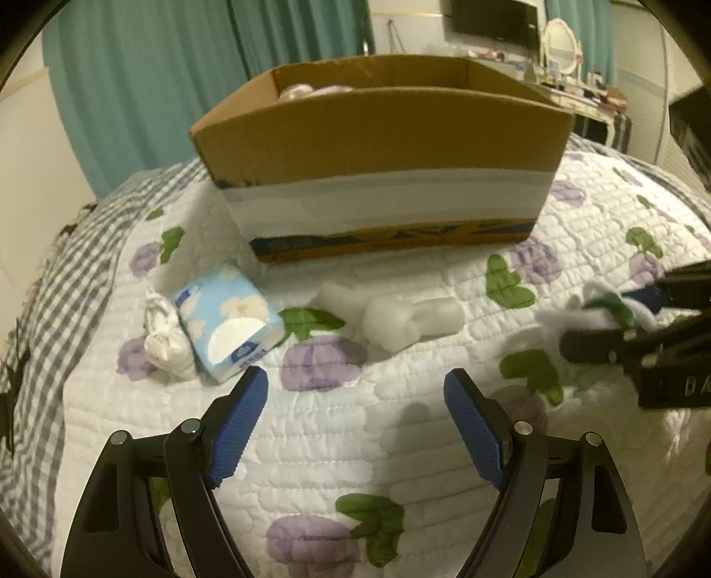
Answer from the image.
please estimate depth for the spot at (382,533) Around 94 mm.
please estimate depth for the spot at (538,165) Around 123 mm.
please estimate depth for the spot at (193,161) Around 375 mm.
please estimate depth for the spot at (389,453) Around 119 mm.
please estimate depth for the spot at (175,457) Around 55 mm.
please estimate depth for the spot at (374,361) Around 151 mm.
Where along the depth axis is the spot at (528,291), counting from the camera? Around 160 mm.
Estimate, in the real 3D scene, the distance from the spot at (374,361) to the spot at (528,291). Around 115 mm.
